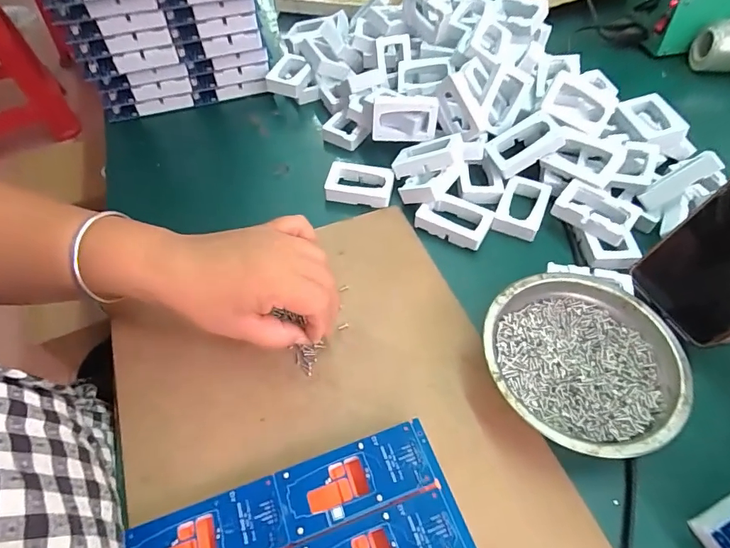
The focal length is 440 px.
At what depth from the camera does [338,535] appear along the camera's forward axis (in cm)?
24.7

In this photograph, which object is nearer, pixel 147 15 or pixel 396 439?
pixel 396 439

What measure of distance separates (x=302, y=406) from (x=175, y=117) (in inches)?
15.42

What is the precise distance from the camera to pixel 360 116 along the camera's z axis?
1.504ft

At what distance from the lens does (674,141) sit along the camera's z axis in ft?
1.361

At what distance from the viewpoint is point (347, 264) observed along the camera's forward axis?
14.95 inches

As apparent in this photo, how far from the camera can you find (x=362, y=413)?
1.000 feet

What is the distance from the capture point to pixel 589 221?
376mm

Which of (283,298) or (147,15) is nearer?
(283,298)

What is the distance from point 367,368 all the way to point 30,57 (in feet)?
6.218

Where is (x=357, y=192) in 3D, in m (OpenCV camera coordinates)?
(-0.007, -0.076, 0.410)

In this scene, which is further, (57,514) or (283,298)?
(283,298)

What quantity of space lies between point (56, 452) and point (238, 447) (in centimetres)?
11.0

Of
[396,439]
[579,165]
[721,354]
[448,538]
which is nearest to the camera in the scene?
[448,538]

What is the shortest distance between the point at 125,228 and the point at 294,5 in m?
0.498

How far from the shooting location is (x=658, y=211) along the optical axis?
391 millimetres

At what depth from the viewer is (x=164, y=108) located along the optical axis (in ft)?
1.647

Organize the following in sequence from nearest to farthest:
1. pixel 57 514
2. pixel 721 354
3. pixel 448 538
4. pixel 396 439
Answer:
1. pixel 57 514
2. pixel 448 538
3. pixel 396 439
4. pixel 721 354

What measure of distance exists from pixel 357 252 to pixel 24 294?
0.792 feet

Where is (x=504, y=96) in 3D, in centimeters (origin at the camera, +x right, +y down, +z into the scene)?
(13.9, -17.7, 44.6)

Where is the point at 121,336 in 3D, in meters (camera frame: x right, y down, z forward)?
(-0.187, 0.048, 0.335)

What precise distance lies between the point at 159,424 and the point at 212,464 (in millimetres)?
49

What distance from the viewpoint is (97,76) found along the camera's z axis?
0.453m
